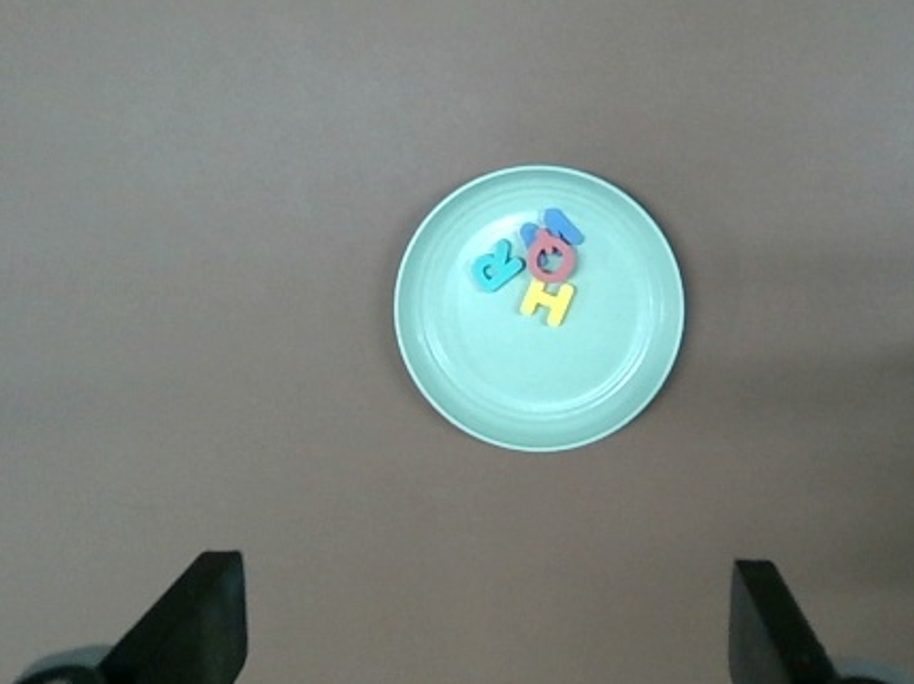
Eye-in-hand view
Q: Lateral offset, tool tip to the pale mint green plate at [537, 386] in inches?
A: 0.3 right
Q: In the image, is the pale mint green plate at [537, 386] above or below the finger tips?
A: above
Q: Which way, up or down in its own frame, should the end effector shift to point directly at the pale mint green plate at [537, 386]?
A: down
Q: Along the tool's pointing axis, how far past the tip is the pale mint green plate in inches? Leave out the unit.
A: 16.9
